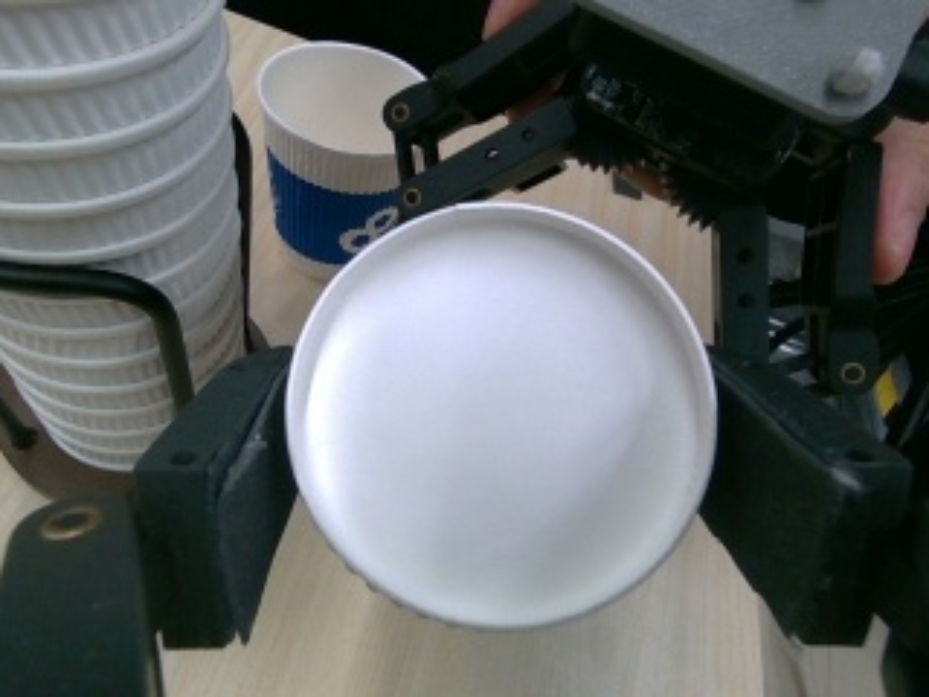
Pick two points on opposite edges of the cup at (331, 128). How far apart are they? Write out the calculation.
True span ≈ 10.7 cm
Edges: (304, 271), (347, 45)
Apparent span = √((347 − 304)² + (271 − 45)²) = 230 px
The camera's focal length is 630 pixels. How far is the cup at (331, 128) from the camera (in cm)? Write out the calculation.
Distance from the camera = focal length × true span / apparent span = 630 × 10.7 / 230 = 29.3 cm
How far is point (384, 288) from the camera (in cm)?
8.3
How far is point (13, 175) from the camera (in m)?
0.12
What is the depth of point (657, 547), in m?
0.08
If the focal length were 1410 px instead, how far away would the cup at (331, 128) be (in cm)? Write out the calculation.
Distance from the camera = focal length × true span / apparent span = 1410 × 10.7 / 230 = 65.6 cm
